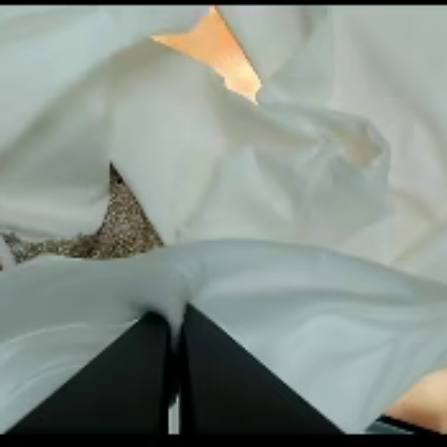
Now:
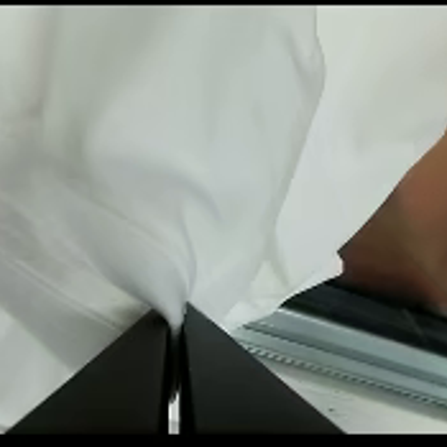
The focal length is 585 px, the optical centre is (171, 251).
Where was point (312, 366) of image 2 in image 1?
out of view
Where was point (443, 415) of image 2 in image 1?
out of view
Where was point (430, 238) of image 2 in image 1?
out of view
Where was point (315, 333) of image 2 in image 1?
out of view
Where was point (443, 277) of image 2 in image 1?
out of view
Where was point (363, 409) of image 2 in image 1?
out of view
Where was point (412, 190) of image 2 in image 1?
out of view
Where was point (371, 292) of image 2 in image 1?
out of view
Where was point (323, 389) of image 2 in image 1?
out of view
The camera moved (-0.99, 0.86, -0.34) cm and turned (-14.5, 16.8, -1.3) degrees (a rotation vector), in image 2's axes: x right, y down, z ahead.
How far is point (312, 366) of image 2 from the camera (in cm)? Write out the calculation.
Match in image 1: out of view, so can't triangulate
Estimated depth ≈ 39.9 cm
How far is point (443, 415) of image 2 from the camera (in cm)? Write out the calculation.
Match in image 1: out of view, so can't triangulate
Estimated depth ≈ 41.2 cm
